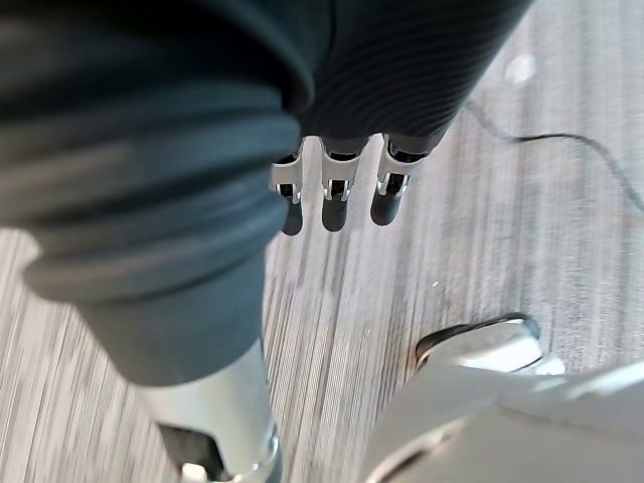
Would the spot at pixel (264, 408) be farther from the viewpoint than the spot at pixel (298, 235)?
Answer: Nope
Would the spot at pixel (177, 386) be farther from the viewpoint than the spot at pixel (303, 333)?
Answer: Nope
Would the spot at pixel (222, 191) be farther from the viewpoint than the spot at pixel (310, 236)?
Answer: Nope
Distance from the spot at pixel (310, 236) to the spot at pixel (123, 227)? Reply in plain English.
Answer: The 3D distance between the spot at pixel (123, 227) and the spot at pixel (310, 236) comes to 54.9 centimeters.
